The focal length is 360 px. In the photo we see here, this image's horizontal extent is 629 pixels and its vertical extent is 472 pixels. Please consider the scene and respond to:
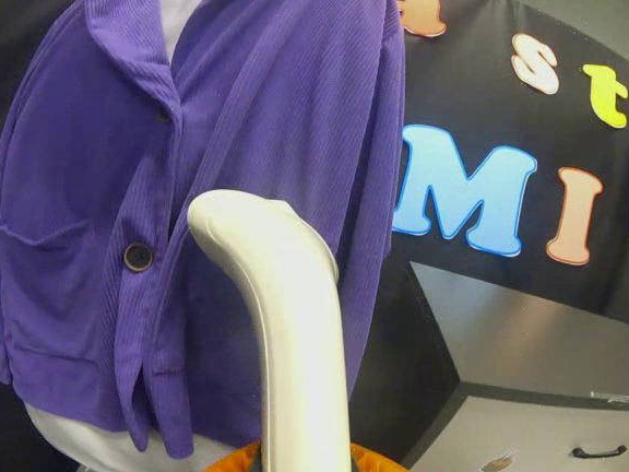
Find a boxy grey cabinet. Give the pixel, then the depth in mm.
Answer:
(555, 412), 222 mm

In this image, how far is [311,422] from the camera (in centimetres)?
9.8

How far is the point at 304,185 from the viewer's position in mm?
251

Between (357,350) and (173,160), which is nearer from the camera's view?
(173,160)

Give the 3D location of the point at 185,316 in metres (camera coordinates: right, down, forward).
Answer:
(-0.093, 0.064, 0.238)

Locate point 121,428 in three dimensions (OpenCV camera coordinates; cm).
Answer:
(-17.9, 19.5, 24.7)

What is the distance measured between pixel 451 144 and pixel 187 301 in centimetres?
77.8

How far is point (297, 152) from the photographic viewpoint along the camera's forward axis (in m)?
0.247

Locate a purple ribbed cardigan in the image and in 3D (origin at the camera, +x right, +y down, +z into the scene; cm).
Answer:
(239, 127), at (-4.8, -8.5, 22.6)

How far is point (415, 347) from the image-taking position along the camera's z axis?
0.342m

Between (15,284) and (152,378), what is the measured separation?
0.580 ft

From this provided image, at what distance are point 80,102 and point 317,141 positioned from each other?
190mm

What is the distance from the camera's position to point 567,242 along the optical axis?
823mm

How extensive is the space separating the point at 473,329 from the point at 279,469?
0.284m

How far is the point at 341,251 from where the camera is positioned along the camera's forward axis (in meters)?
0.277

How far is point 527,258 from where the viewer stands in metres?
0.833

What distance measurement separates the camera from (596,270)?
32.58 inches

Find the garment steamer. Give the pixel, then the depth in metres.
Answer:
[293,367], 0.110 metres

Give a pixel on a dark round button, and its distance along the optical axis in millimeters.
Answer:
(135, 256), 224 millimeters

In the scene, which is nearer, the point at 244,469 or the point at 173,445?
the point at 244,469
